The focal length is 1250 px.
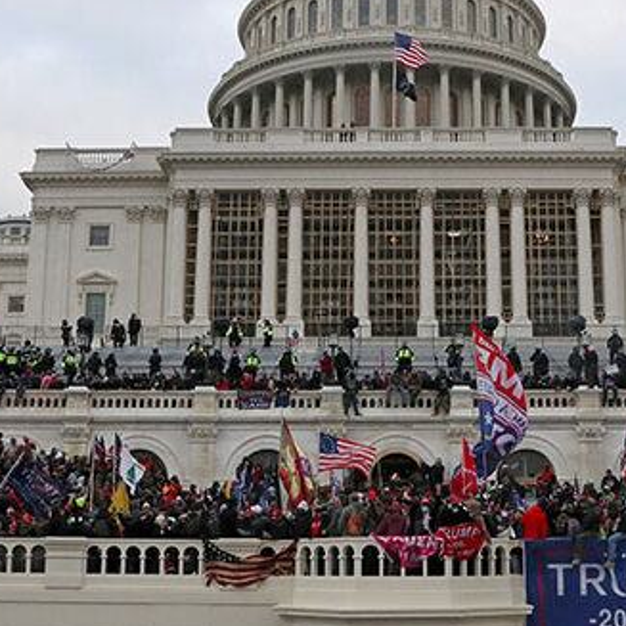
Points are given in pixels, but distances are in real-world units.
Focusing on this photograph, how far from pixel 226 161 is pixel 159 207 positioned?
563cm

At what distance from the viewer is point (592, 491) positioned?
1059 inches

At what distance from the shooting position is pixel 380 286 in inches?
2614

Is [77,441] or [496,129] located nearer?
[77,441]

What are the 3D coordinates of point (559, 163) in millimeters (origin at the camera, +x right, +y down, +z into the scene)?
(13200, -7991, 66139)

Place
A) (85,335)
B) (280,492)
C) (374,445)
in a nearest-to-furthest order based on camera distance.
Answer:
(280,492)
(374,445)
(85,335)

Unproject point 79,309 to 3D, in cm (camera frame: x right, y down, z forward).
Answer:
(-1287, -22, 7002)

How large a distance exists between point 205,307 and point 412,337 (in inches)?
465

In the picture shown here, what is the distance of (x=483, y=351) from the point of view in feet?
79.4

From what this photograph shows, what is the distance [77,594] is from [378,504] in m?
5.46

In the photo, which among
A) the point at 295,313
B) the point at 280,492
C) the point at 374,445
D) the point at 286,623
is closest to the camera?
the point at 286,623

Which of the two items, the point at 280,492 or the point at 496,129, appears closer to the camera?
the point at 280,492

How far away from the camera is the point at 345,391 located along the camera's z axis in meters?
39.3

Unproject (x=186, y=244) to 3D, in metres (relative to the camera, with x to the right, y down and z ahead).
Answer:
(-6.74, -3.69, 67.49)

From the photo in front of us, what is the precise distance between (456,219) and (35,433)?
32.6 metres

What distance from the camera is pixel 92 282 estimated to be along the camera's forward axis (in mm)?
70160

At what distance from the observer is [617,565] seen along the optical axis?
69.0 ft

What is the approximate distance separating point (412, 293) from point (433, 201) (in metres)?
5.06

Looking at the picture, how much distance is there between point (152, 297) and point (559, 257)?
73.2ft

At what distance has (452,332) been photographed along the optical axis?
64797 millimetres

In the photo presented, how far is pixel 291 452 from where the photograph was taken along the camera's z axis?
2666cm

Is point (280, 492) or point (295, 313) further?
point (295, 313)

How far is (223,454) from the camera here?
39.4 metres
